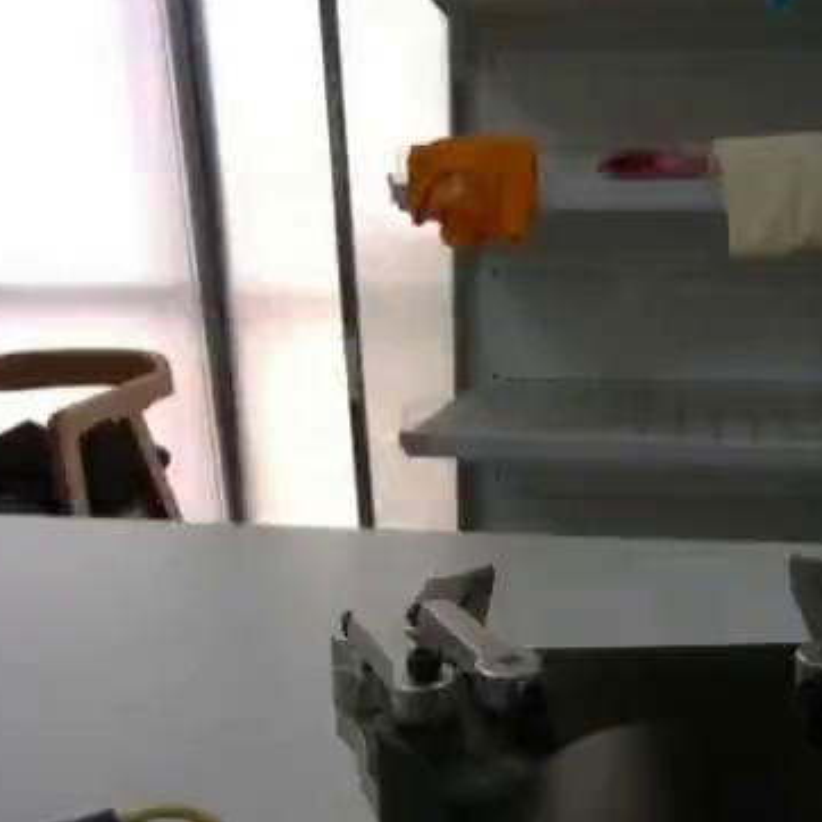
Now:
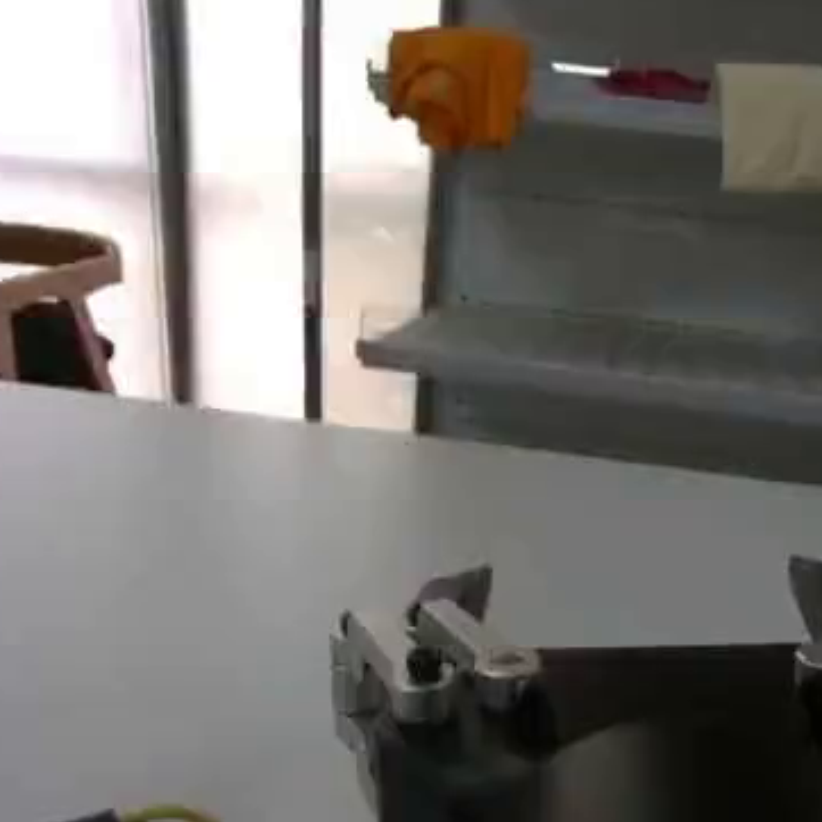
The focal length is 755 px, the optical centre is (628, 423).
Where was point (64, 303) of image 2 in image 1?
[124, 419]
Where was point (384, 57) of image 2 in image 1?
[404, 170]
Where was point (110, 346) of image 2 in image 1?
[166, 456]
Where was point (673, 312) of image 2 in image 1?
[695, 370]
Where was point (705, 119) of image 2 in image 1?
[707, 195]
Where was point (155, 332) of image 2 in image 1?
[207, 438]
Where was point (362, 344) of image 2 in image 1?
[404, 435]
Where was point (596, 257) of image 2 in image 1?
[616, 327]
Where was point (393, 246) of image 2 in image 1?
[424, 334]
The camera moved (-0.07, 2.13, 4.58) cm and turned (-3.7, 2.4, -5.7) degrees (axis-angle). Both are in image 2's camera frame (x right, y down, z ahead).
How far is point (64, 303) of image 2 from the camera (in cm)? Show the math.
Match in image 1: (124, 419)
Lens distortion: too large to triangulate
Estimated depth ≈ 142.7 cm
